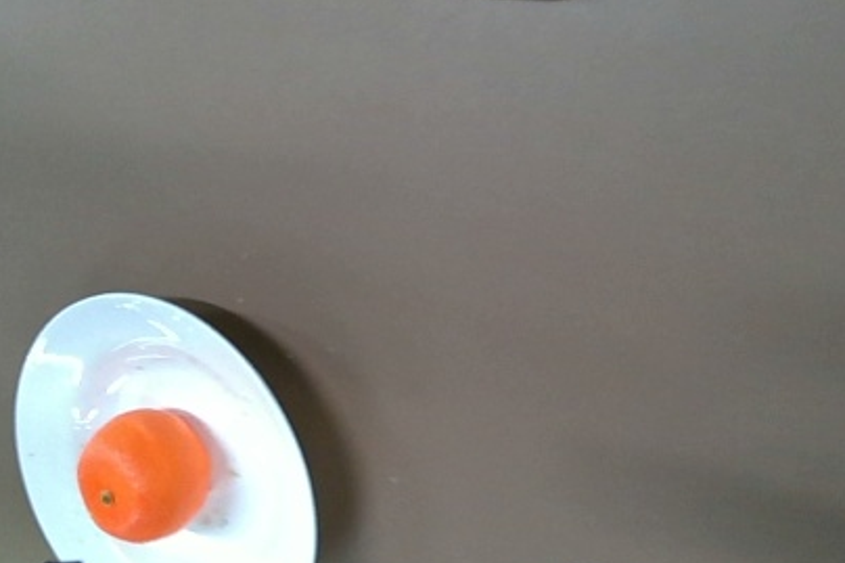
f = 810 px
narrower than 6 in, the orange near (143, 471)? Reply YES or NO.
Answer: YES.
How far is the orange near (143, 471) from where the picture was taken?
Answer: 429 mm.
